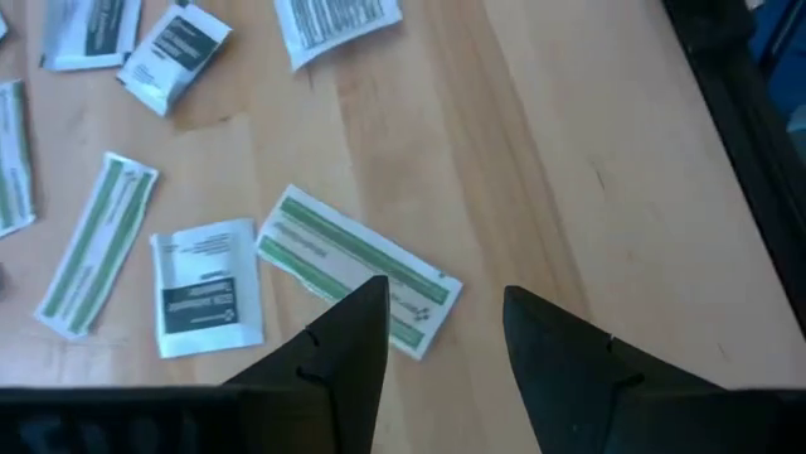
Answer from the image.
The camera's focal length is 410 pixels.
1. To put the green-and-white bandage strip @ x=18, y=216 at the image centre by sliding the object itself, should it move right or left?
right
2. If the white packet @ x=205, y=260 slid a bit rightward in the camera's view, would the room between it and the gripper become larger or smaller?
smaller
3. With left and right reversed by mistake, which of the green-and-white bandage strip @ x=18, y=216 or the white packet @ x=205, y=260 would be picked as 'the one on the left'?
the white packet
